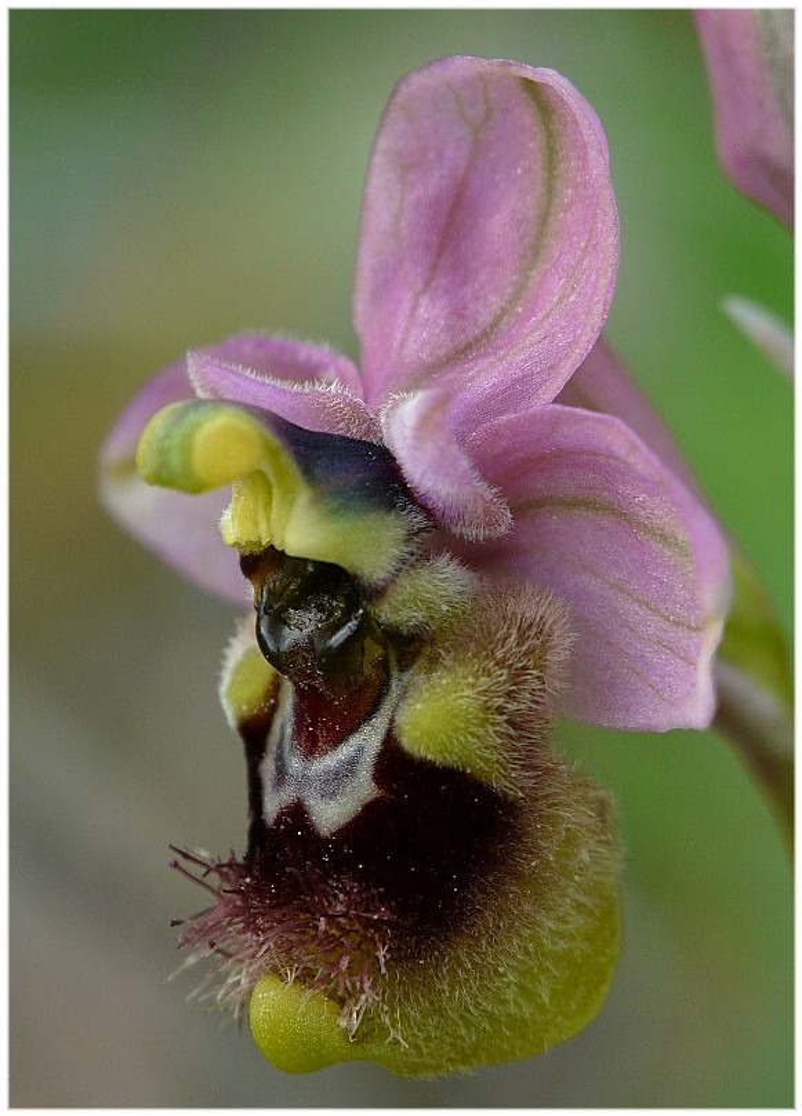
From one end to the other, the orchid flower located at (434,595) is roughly 2 cm.
